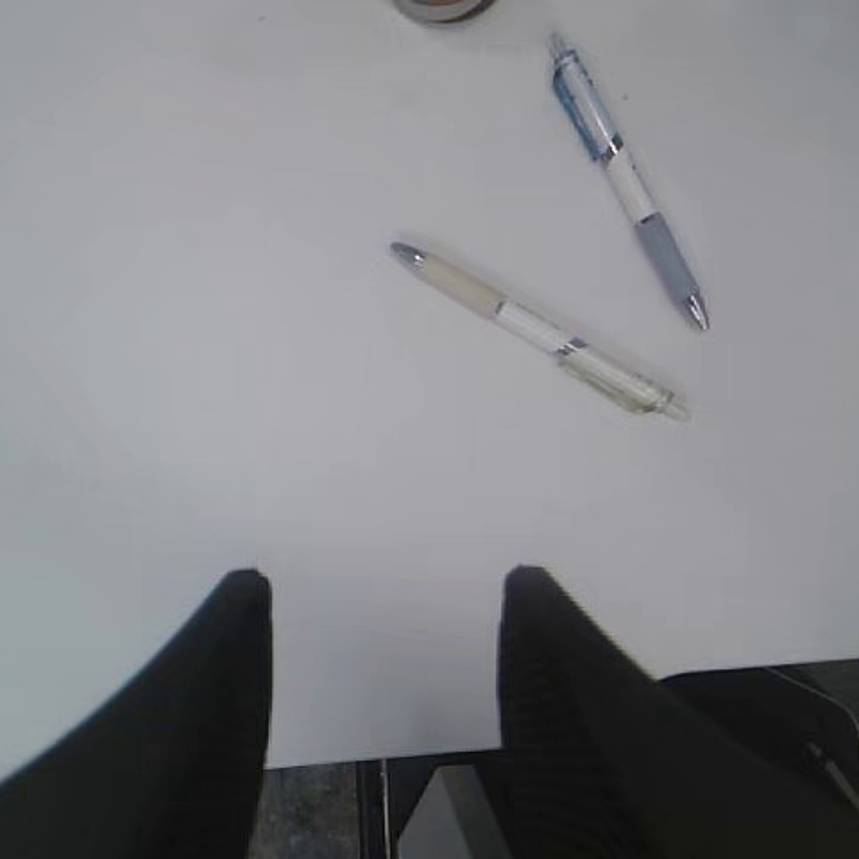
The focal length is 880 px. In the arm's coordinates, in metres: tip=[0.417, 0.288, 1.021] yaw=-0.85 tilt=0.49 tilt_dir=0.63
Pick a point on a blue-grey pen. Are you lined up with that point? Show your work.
Blue-grey pen: pixel (575, 90)
Where the gripper would land: (347, 546)
Offset right in the picture ~ 0.098 m
Offset up in the picture ~ 0.199 m
Picture right, in the arm's axes = (cos(yaw), sin(yaw)) = (cos(-0.85), sin(-0.85)) = (0.660, -0.751)
Picture up, in the arm's axes = (-sin(yaw), cos(yaw)) = (0.751, 0.660)
Move = offset right * picture right + offset up * picture up = 0.098 * (0.660, -0.751) + 0.199 * (0.751, 0.660) = (0.214, 0.058) m
Goal = tip + move = (0.417, 0.288) + (0.214, 0.058) = (0.631, 0.346) m
Distance to move = sqrt(0.214**2 + 0.058**2) = 0.222 m
Lined up (within 0.02 m)? 0.222 >= 0.02, so no
